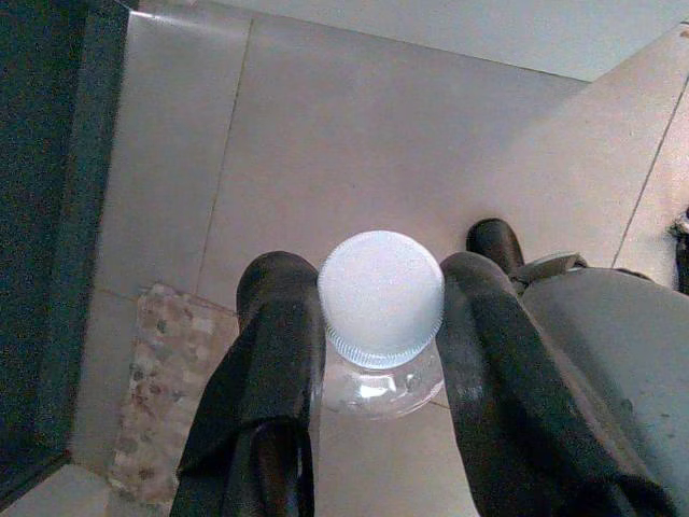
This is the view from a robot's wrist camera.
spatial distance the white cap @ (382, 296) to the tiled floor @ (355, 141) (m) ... 0.560
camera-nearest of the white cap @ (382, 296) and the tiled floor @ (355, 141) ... white cap
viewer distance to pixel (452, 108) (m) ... 0.588
